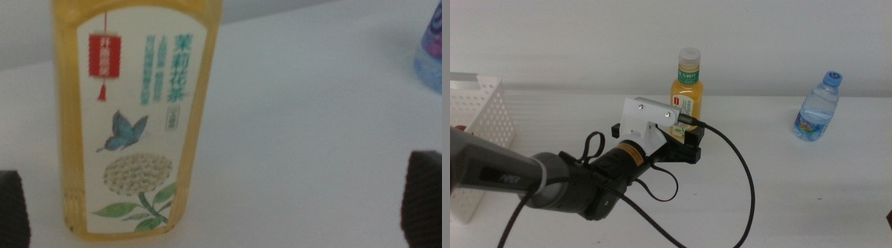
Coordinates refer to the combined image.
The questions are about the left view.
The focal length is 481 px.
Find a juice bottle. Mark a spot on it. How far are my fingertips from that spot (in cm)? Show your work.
Where the fingertips would meet: at (213, 197), depth ≈ 11.9 cm
Juice bottle: at (136, 89), depth ≈ 17.4 cm
Forward = object depth − fingertip depth = 17.4 − 11.9 = 5.5 cm
Right of the fingertips ≈ -2.6 cm
Down from the fingertips ≈ -2.5 cm
Distance = √(forward² + right² + down²) = √(5.5² + (-2.6)² + (-2.5)²) = 6.6 cm
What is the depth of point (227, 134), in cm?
32.1
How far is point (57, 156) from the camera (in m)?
0.29
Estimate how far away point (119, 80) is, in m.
0.17
